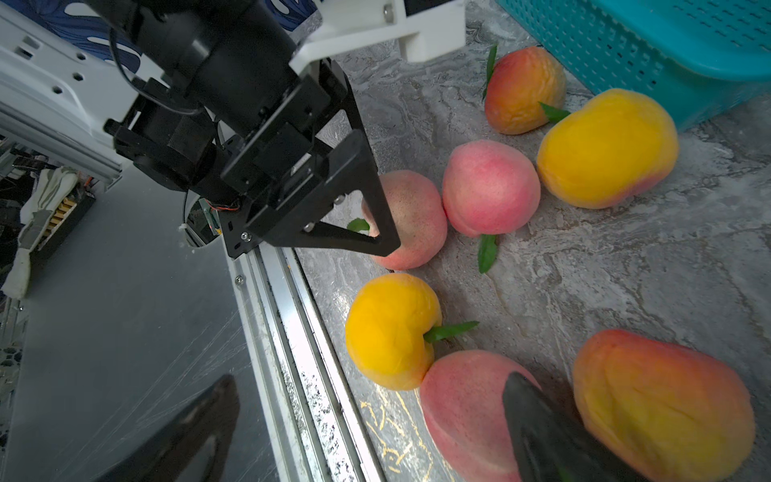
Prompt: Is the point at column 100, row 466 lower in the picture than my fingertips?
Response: yes

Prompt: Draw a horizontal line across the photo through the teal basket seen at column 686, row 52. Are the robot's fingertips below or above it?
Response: below

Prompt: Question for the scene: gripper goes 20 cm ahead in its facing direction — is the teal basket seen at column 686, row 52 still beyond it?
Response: no

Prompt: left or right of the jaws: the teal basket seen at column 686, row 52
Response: right

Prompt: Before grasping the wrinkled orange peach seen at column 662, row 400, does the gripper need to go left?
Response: no

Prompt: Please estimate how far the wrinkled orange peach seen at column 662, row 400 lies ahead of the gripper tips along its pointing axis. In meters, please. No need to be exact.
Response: 0.02 m

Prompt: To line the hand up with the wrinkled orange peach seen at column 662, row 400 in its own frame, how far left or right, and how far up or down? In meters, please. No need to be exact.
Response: right 0.14 m; down 0.04 m

